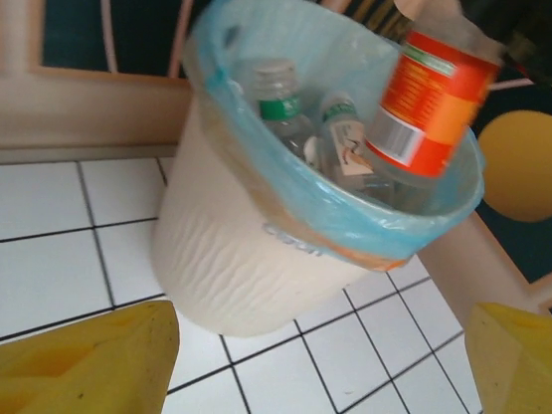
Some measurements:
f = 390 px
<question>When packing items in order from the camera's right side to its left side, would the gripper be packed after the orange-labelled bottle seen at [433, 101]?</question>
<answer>yes</answer>
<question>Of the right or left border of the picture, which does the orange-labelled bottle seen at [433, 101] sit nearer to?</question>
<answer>right</answer>
